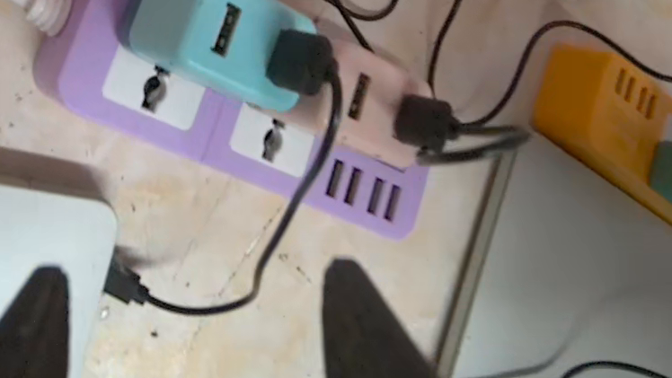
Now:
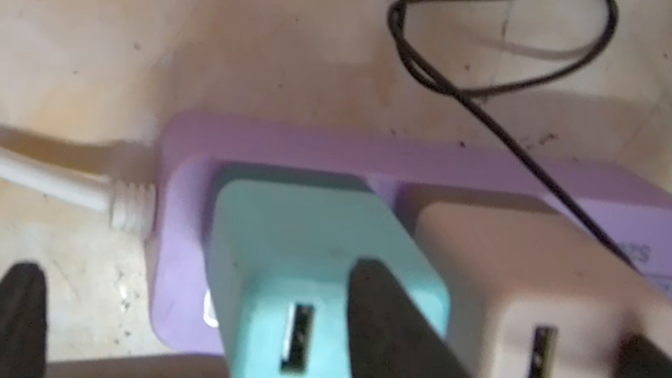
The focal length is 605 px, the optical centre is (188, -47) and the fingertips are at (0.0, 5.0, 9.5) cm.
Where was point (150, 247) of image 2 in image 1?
[55, 43]
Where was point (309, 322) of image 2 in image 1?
[234, 22]
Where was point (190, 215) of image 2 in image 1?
[111, 7]
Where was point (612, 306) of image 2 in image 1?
[402, 75]
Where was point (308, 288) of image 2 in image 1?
out of view
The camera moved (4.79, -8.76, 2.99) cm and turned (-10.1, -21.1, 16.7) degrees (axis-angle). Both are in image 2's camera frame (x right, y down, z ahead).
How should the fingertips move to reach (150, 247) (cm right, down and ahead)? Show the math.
In image 1: (55, 43)
Lens distortion: small
Corrected for the turn = (55, 43) rotated by (10.1, 21.1, -16.7) degrees = (294, -63)
Shift in y = -63 - 247 = -310 px
Pixels from centre = -63 - (-47) = -16 px
Depth = (focal length * move down - pixels from centre * move ahead) / shift = (605 * (-8.76) - (-16) * 2.99) / (-310) = (-5299.8 - (-47.84)) / (-310) = -5251.96 / (-310) = 16.9 cm
Right of the camera ~ -1.1 cm
Down from the camera ~ 7.7 cm
Offset = (right, down, depth) - fingertips = (-1.1, 7.7, 16.9) - (0.0, 5.0, 9.5) = (-1.1, 2.7, 7.4) cm
Is that point where the fingertips would close? no
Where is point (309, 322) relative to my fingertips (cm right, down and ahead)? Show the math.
In image 1: (234, 22)
Lens distortion: small
Corrected for the turn = (234, 22) rotated by (10.1, 21.1, -16.7) degrees = (477, -136)
Shift in y = -136 - 322 = -458 px
Pixels from centre = -136 - (-47) = -89 px
Depth = (focal length * move down - pixels from centre * move ahead) / shift = (605 * (-8.76) - (-89) * 2.99) / (-458) = (-5299.8 - (-266.11)) / (-458) = -5033.69 / (-458) = 11.0 cm
Right of the camera ~ 2.2 cm
Down from the camera ~ 6.3 cm
Offset = (right, down, depth) - fingertips = (2.2, 6.3, 11.0) - (0.0, 5.0, 9.5) = (2.2, 1.3, 1.5) cm
Is that point where the fingertips would close? maybe
